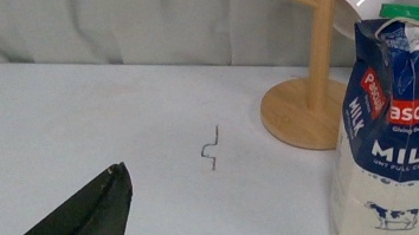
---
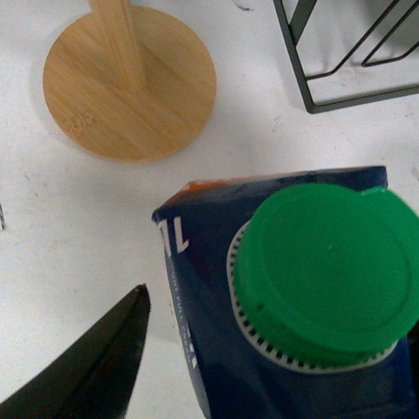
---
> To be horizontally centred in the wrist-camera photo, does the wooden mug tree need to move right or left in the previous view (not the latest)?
left
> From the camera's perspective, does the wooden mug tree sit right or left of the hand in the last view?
left
